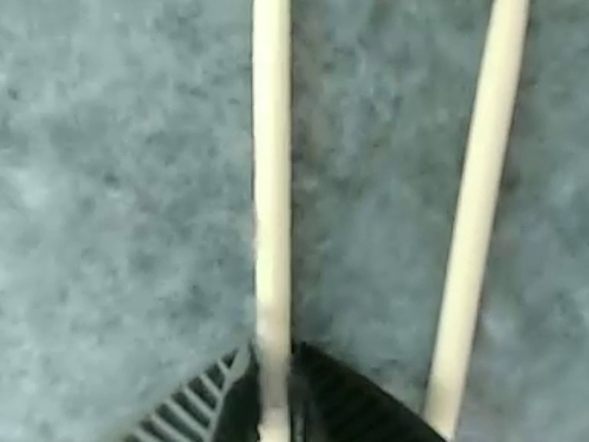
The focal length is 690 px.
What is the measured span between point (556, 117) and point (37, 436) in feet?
0.389

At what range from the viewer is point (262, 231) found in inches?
5.01

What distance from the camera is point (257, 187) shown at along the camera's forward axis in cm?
12.6

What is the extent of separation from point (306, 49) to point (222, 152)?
0.023 metres

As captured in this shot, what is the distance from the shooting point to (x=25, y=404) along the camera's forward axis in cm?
14.2

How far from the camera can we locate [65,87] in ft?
0.415

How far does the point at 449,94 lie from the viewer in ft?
0.388

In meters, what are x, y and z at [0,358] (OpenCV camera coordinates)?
(-0.059, 0.028, 0.141)

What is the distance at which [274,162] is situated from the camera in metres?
0.124

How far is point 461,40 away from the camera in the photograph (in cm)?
11.6

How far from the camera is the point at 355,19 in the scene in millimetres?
118

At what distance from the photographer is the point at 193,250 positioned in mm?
130

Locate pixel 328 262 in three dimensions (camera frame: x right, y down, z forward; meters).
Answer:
(0.006, 0.008, 0.128)

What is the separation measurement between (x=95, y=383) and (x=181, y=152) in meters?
0.050

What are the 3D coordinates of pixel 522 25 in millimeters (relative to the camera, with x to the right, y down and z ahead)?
(37, -32, 113)

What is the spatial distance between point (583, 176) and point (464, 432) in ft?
0.174

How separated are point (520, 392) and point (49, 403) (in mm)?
94

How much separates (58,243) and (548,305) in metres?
0.092
